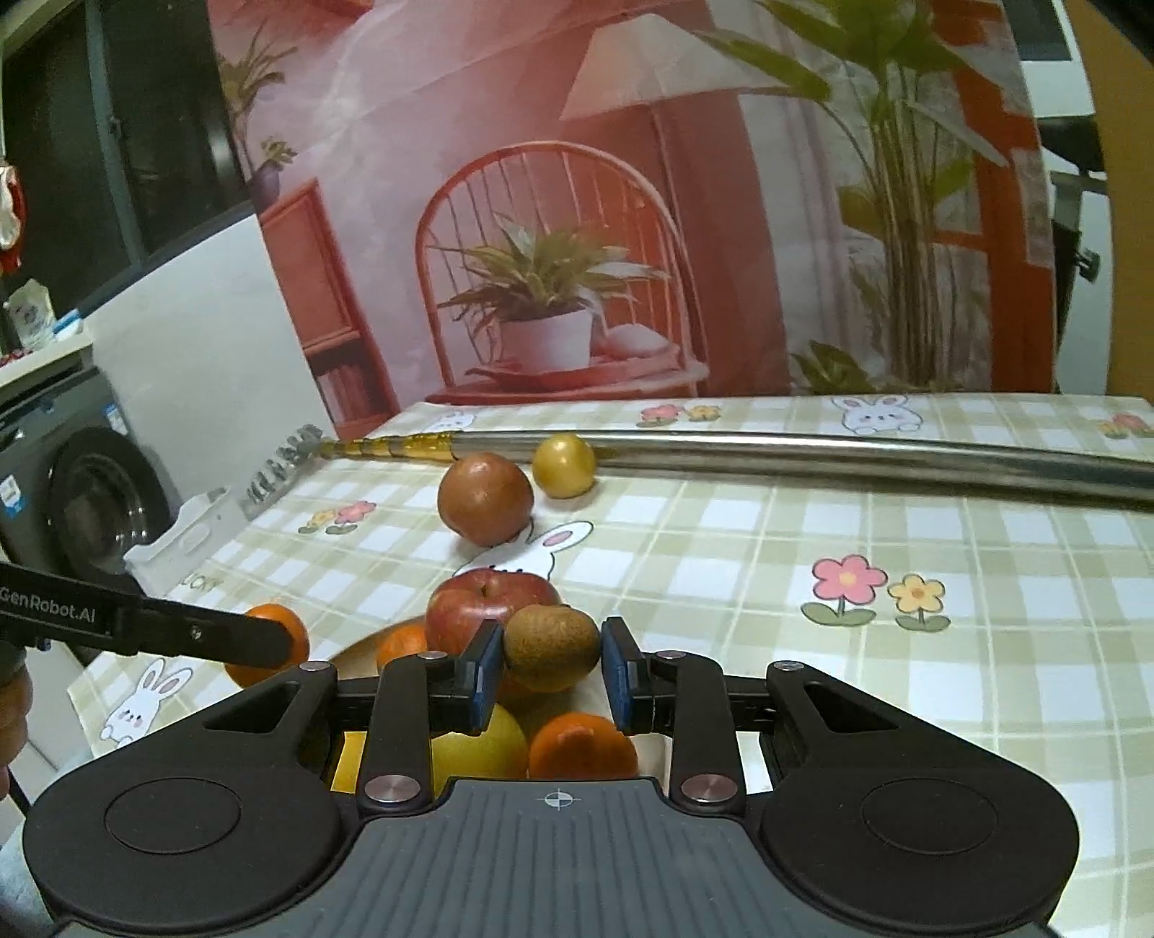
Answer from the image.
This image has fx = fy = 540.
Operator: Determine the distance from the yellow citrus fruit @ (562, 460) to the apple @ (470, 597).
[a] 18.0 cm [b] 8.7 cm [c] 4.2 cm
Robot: [a]
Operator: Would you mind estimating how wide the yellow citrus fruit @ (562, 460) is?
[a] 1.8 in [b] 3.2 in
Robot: [a]
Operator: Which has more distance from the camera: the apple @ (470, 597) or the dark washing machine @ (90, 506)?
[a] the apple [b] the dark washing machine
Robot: [b]
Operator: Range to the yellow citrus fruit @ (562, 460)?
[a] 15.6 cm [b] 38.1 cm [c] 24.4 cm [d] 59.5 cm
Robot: [b]
